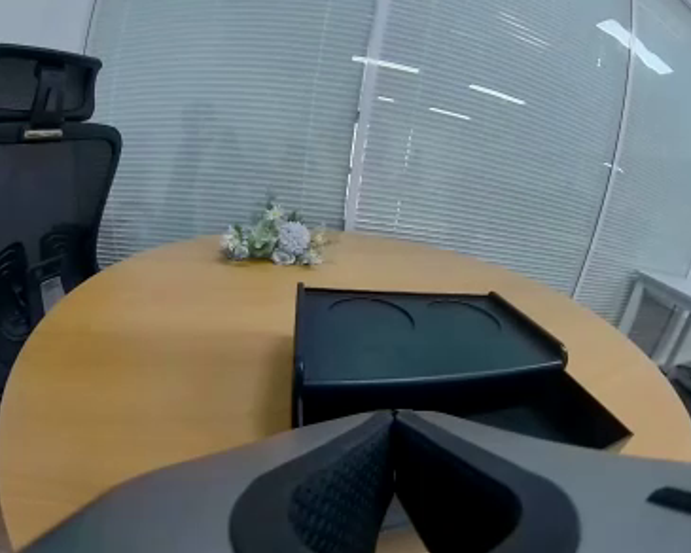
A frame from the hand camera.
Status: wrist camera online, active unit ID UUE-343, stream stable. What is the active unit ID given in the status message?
UUE-343

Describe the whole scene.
A rounded wooden table stands in an office-like room, with a black drawer box and a small bunch of pale flowers on it. A black mesh chair is on the left, and glass panels with closed blinds line the background. A gripper's dark fingers reach in from the bottom of the view.

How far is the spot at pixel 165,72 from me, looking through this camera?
0.755 m

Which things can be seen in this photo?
A wooden table, a black box with an open drawer, a bunch of flowers, a black mesh chair, window blinds, a white desk and gripper fingers are in view.

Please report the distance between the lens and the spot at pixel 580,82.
0.739 m

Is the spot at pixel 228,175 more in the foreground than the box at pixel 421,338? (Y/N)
N

